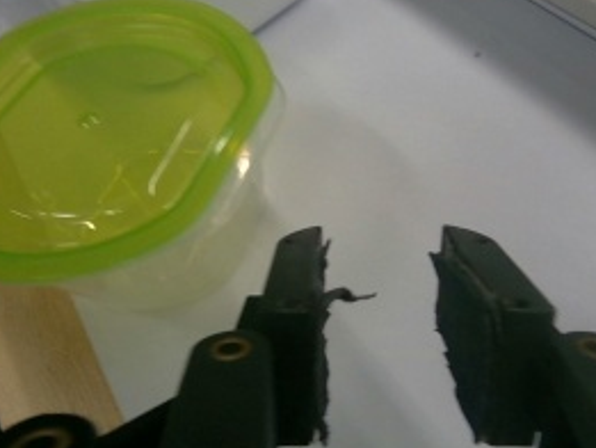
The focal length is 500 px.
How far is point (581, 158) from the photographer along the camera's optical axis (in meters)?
0.183

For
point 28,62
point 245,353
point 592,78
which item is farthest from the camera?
point 592,78

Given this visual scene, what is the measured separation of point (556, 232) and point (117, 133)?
6.31 inches

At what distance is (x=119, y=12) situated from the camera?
172 mm

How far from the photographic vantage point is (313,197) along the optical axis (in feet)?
0.641

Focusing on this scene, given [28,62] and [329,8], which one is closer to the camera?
[28,62]

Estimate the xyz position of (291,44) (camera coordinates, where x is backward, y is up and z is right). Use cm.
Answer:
(-24.5, 8.7, -0.3)

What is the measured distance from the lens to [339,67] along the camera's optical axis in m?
0.231

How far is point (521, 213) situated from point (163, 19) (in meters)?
0.141

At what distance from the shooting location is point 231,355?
6.9 centimetres

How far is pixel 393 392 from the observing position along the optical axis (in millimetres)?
152

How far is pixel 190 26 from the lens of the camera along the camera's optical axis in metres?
0.165

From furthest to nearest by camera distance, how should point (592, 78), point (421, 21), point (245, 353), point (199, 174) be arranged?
point (421, 21)
point (592, 78)
point (199, 174)
point (245, 353)

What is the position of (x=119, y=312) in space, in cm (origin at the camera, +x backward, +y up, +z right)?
(-18.4, -3.2, -6.4)

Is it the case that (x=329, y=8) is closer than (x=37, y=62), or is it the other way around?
(x=37, y=62)

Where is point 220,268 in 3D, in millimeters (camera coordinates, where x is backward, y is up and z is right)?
(-186, -17, -28)

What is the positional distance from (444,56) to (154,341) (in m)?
0.172

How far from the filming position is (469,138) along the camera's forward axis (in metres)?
0.197

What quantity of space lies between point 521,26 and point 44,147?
0.678ft

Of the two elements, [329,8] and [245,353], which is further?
[329,8]

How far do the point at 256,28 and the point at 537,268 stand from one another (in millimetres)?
178

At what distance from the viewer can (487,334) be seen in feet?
0.241

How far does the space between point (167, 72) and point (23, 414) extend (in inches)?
5.13
